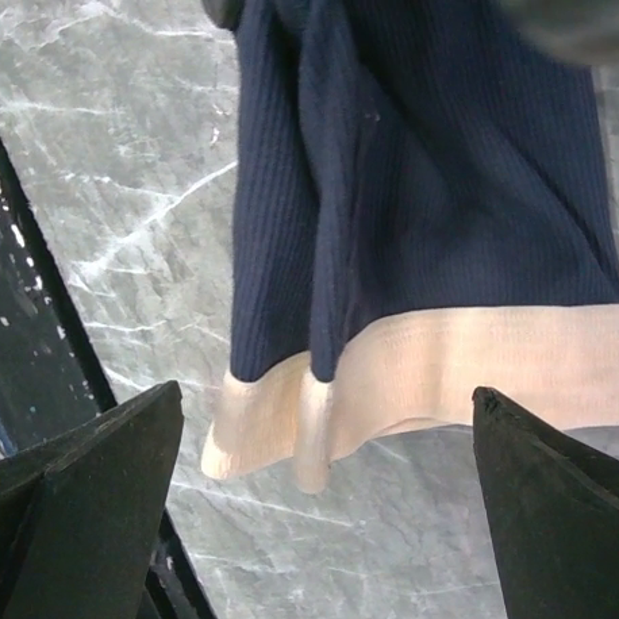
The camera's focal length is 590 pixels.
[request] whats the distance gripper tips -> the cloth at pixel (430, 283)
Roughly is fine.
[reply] ~6 cm
